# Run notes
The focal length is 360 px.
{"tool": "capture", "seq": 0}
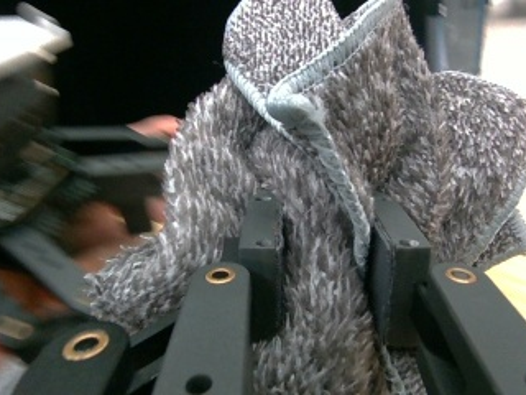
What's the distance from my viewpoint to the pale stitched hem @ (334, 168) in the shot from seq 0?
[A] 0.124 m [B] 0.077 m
B
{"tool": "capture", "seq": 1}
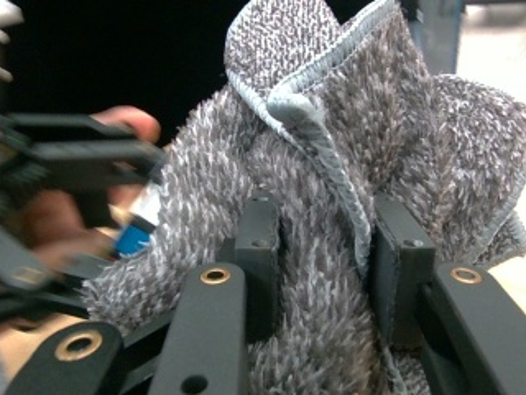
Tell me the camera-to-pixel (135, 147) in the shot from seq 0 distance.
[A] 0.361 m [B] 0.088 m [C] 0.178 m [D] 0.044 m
C
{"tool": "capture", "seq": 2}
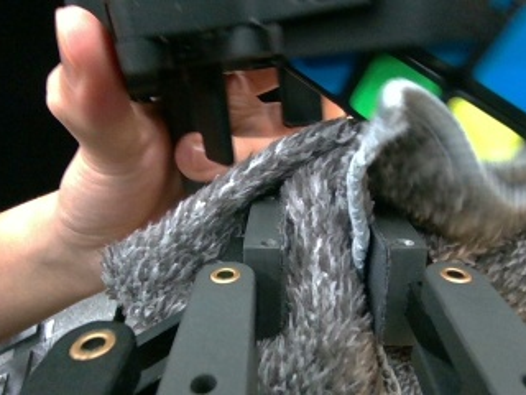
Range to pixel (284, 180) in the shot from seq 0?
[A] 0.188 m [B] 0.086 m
B
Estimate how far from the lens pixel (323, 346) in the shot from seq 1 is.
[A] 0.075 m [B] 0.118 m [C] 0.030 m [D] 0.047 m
A
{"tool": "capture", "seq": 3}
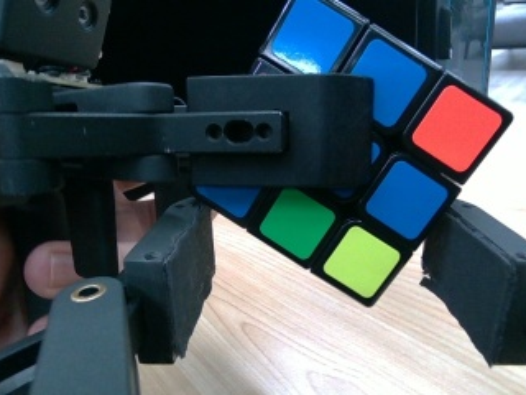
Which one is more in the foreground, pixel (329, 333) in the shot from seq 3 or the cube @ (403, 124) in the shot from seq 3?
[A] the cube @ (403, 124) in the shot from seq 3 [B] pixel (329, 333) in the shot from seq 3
A
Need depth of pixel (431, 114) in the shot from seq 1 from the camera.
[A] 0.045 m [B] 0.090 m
B
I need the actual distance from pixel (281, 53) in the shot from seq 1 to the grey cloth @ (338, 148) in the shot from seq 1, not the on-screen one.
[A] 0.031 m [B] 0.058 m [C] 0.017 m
A
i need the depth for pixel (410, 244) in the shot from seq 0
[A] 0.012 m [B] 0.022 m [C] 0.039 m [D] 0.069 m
D
